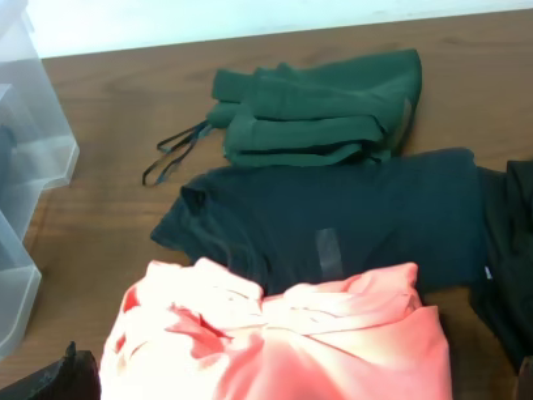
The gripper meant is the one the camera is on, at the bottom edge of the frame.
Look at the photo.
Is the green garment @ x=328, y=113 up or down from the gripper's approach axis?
up
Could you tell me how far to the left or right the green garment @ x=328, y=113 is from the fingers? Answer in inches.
0.6 to the right
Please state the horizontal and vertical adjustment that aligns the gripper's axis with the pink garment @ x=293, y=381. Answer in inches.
0.2 to the left / 2.7 down
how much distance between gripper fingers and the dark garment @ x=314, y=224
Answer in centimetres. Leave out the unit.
17.0
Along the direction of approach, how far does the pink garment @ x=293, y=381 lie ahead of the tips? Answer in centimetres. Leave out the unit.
7.4
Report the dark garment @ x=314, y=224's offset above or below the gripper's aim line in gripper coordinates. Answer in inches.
1.2 down
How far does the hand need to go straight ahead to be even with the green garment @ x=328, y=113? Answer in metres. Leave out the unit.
0.235
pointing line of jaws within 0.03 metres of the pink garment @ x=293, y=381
nope
